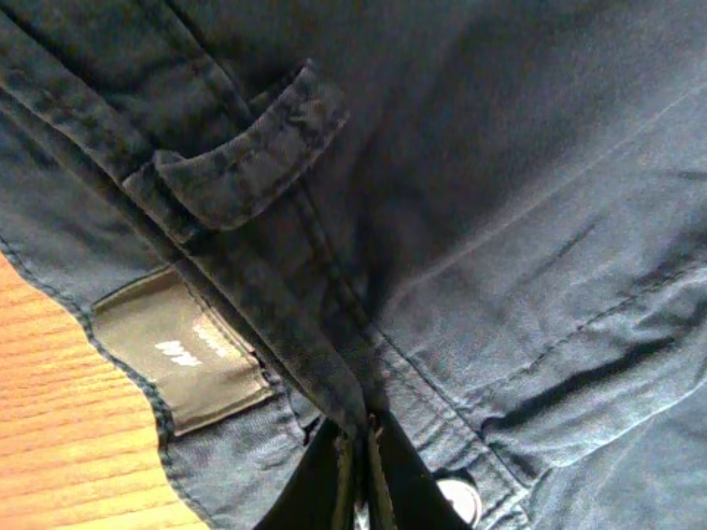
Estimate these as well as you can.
Question: If this photo were rotated 360 degrees, which side would the metal button at (461, 490) be on, right or left?
Answer: right

Question: Could the gripper sweep through the whole left half of the photo and hit the metal button at (461, 490)?
Answer: no

